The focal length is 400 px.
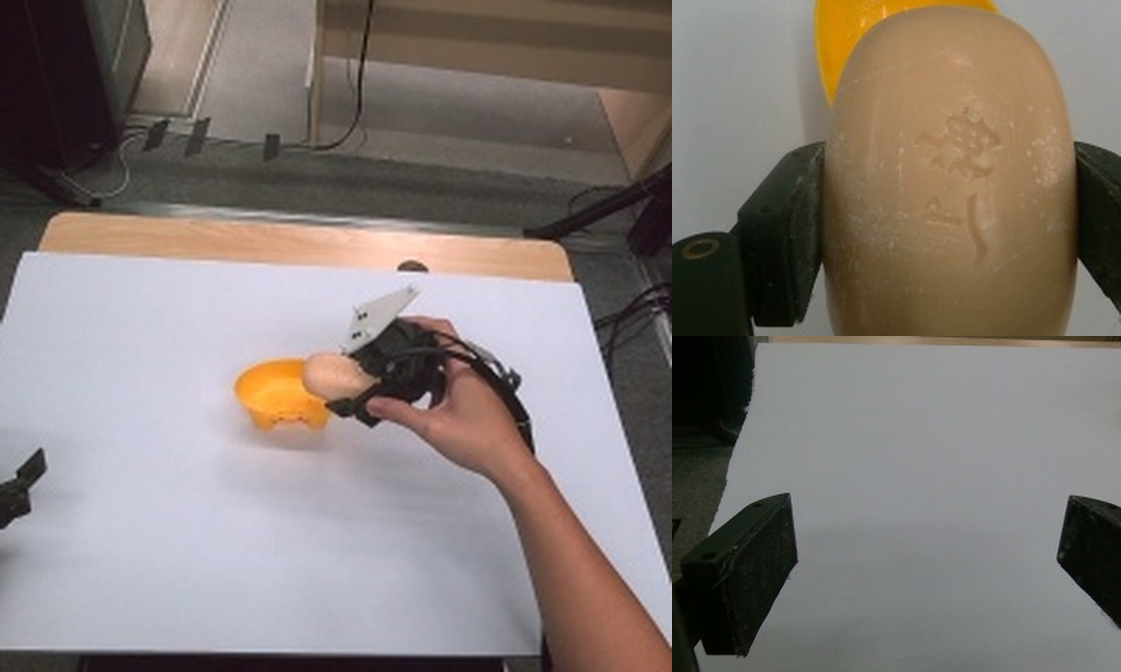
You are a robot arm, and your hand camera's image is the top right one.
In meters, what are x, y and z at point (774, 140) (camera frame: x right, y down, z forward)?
(-0.058, -0.013, 0.191)

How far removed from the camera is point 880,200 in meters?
0.070

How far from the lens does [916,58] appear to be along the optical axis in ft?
0.240

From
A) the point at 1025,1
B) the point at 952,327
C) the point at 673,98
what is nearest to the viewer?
the point at 952,327

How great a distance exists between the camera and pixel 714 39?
205 millimetres

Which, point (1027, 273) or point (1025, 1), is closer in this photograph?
point (1027, 273)

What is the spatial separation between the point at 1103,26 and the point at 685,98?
0.755 ft

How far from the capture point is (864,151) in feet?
0.236

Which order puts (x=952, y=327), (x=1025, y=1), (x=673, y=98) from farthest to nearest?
(x=1025, y=1)
(x=673, y=98)
(x=952, y=327)

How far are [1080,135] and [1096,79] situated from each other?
3.7 centimetres

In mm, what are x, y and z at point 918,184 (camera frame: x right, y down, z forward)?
(4, 3, 68)

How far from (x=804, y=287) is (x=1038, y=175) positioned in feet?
0.155

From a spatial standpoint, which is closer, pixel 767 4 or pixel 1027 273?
pixel 1027 273

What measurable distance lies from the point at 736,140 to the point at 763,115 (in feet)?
0.057

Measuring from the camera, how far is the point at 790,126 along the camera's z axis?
0.194 m

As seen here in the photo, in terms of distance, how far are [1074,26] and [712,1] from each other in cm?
20.2

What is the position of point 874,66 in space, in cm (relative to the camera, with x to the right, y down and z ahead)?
(-0.4, -2.0, 7.6)

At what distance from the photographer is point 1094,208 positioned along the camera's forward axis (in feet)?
0.250

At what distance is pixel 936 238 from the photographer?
67 millimetres

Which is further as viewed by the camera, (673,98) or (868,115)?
(673,98)

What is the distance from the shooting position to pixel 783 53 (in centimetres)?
20.5

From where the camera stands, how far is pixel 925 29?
3.01 inches

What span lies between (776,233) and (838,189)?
15 millimetres
